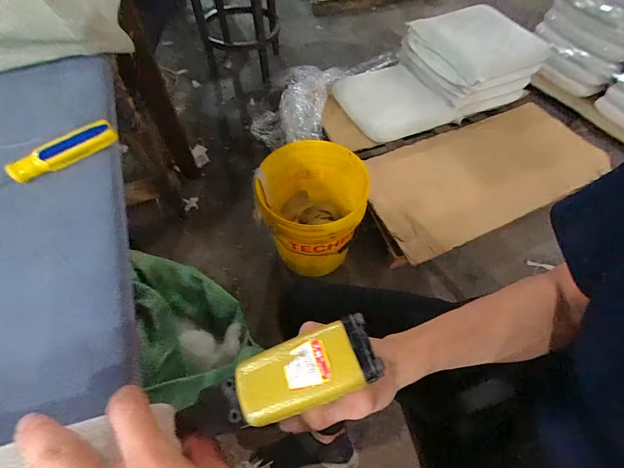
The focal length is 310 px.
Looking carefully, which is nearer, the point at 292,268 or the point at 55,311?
the point at 55,311

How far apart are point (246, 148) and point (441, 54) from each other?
3.507ft

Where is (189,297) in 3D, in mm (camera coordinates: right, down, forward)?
(-197, 103, 504)

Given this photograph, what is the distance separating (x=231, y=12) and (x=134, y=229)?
5.492 feet

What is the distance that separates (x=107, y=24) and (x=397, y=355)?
0.652 m

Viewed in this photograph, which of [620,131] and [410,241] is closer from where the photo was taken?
[410,241]

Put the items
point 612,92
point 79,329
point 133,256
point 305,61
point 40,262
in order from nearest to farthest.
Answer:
point 79,329
point 40,262
point 133,256
point 612,92
point 305,61

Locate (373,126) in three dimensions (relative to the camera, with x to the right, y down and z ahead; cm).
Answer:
(25.6, -44.4, 129.8)

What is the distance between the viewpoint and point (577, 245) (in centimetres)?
32.5

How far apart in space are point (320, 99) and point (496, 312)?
128.0cm

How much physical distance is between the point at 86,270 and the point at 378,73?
5.264ft

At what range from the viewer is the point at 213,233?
1226 mm

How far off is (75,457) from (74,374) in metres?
0.099

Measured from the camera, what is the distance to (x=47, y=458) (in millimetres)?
165

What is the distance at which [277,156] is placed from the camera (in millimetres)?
994

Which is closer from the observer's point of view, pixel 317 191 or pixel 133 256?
pixel 133 256

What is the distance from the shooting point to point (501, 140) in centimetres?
140.9

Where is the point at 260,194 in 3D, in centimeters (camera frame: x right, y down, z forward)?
(-16.0, -12.1, 96.8)

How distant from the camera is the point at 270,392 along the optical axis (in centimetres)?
24.2

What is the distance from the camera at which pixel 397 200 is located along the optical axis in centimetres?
132.4

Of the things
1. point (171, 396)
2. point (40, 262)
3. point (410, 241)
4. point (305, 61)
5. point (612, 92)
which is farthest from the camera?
point (305, 61)

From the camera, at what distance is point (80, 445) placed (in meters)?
0.177

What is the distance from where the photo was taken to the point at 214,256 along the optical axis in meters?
1.178
